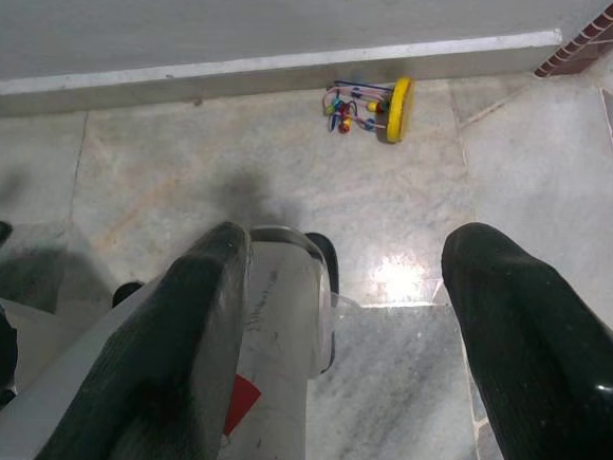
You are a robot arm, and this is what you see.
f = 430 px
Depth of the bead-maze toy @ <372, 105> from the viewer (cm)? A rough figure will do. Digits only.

63

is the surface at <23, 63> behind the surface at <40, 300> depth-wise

no

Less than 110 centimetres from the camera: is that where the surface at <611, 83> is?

yes

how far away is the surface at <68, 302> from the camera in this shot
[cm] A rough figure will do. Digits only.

67

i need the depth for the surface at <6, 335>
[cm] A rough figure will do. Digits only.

34

